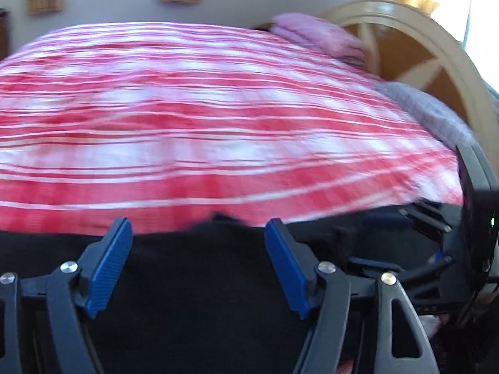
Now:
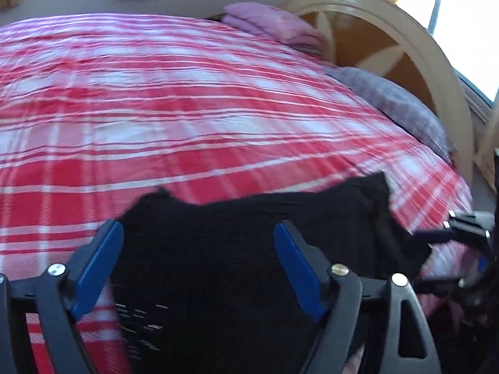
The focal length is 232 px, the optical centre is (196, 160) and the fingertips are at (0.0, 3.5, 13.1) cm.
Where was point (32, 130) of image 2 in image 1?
[159, 144]
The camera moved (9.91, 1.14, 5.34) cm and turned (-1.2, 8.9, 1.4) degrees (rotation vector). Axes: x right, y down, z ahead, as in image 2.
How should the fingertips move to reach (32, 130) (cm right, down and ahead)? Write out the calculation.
Match in image 1: (159, 144)
Lens distortion: too large to triangulate
Depth by eye ≈ 22.4 cm
Right of the camera ≈ -19.6 cm
Down from the camera ≈ -3.5 cm
From the fingertips = (right, down, depth) - fingertips = (-19.6, -3.5, 22.4) - (0.0, 3.5, 13.1) = (-19.6, -7.0, 9.3) cm
Is that point where the fingertips would close? no
